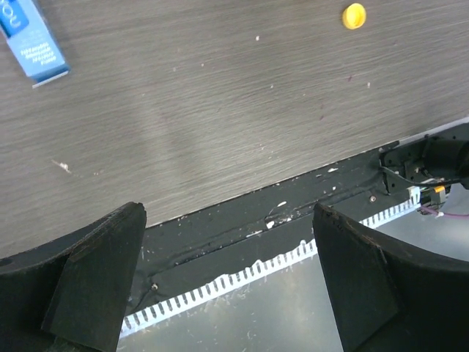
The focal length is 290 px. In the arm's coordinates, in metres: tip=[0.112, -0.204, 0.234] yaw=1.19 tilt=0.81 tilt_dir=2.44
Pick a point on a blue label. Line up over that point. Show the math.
Blue label: at (13, 20)
Where the gripper would land: (173, 172)
Offset right in the picture ≈ -0.147 m
Offset up in the picture ≈ 0.150 m
Picture right, in the arm's axes = (cos(yaw), sin(yaw)) = (cos(1.19), sin(1.19)) = (0.372, 0.928)
Picture up, in the arm's axes = (-sin(yaw), cos(yaw)) = (-0.928, 0.372)
Move = offset right × picture right + offset up × picture up = -0.147 × (0.372, 0.928) + 0.150 × (-0.928, 0.372) = (-0.194, -0.081) m
New position = tip + move = (0.112, -0.204) + (-0.194, -0.081) = (-0.082, -0.285) m
Length of the move = √((-0.194)² + (-0.081)²) = 0.210 m
Already lined up (within 0.02 m)? 0.210 ≥ 0.02, so no
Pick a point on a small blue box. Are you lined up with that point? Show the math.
Small blue box: at (30, 38)
Where the gripper would land: (173, 172)
Offset right in the picture ≈ -0.134 m
Offset up in the picture ≈ 0.134 m
Picture right, in the arm's axes = (cos(yaw), sin(yaw)) = (cos(1.19), sin(1.19)) = (0.372, 0.928)
Picture up, in the arm's axes = (-sin(yaw), cos(yaw)) = (-0.928, 0.372)
Move = offset right × picture right + offset up × picture up = -0.134 × (0.372, 0.928) + 0.134 × (-0.928, 0.372) = (-0.174, -0.075) m
New position = tip + move = (0.112, -0.204) + (-0.174, -0.075) = (-0.062, -0.279) m
Length of the move = √((-0.174)² + (-0.075)²) = 0.189 m
Lined up (within 0.02 m)? 0.189 ≥ 0.02, so no
